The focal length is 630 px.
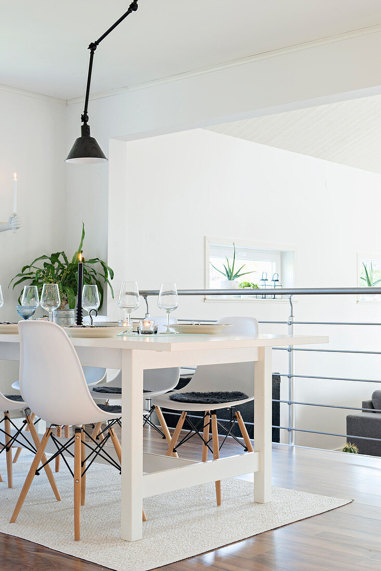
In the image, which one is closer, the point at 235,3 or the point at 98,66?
the point at 235,3

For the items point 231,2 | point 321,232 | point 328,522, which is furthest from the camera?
point 321,232

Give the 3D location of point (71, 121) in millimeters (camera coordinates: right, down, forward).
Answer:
(-984, -1356, 5199)

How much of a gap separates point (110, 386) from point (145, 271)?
2041 millimetres

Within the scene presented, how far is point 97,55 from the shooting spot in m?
4.20

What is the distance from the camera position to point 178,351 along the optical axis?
7.27ft

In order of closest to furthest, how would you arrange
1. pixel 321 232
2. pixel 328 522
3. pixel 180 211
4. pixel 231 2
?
pixel 328 522, pixel 231 2, pixel 180 211, pixel 321 232

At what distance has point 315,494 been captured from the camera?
9.39 ft

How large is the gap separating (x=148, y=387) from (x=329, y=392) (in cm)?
478

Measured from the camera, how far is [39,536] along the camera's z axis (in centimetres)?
229

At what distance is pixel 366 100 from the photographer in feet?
21.7

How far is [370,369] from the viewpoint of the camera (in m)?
8.10

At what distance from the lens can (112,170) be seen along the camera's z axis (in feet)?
16.1

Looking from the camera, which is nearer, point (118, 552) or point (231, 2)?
point (118, 552)

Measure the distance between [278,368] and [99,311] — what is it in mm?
2401

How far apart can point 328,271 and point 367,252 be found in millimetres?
1027

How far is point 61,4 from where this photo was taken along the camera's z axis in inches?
138

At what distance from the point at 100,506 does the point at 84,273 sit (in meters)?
2.28

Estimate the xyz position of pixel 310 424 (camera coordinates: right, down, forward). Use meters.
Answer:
(1.42, 1.65, 7.44)

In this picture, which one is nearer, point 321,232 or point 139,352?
point 139,352

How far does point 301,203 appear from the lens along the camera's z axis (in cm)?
710

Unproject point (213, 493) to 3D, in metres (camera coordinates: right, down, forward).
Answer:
(0.11, 0.97, 2.92)

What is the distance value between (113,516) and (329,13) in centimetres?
285
